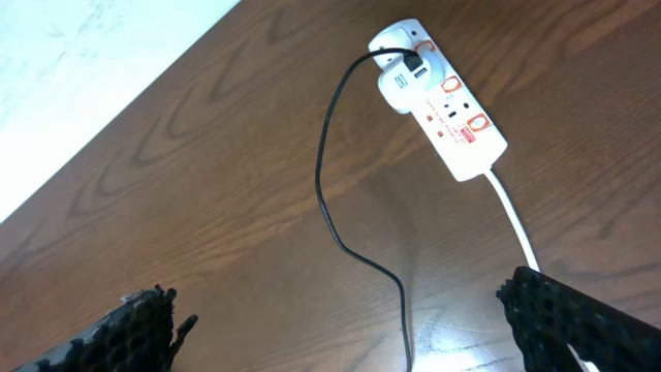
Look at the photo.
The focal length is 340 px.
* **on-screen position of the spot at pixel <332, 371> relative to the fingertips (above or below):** Below
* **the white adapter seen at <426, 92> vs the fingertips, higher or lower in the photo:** Higher
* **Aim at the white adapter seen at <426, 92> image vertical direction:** Up
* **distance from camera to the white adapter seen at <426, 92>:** 14in
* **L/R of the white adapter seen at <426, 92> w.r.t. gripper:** Right
